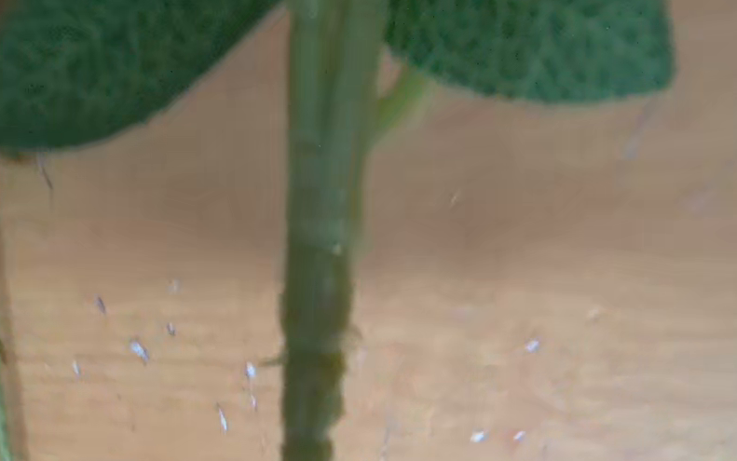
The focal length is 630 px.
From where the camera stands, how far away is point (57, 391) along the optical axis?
18.1 centimetres

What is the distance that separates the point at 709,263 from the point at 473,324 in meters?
0.049

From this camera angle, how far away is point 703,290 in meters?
0.147

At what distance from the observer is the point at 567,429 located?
0.152 m

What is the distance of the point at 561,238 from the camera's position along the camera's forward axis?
0.152 metres

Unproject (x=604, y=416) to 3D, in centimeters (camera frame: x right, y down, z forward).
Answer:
(5.4, 4.2, 15.1)

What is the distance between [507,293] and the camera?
0.155m

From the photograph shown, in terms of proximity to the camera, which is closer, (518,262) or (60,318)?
(518,262)

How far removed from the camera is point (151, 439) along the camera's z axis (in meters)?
0.175

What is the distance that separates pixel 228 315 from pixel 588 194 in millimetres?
92

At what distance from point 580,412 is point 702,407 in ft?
0.080

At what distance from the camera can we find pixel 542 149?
153 mm

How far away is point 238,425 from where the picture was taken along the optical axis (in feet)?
0.555

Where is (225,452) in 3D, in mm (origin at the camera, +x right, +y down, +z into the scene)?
(-41, 60, 170)

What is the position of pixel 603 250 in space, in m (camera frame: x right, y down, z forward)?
(0.051, 0.006, 0.151)

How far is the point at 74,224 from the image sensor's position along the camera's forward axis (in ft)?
0.582

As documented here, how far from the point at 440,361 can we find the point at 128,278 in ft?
0.296

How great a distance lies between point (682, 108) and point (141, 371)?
0.146 metres
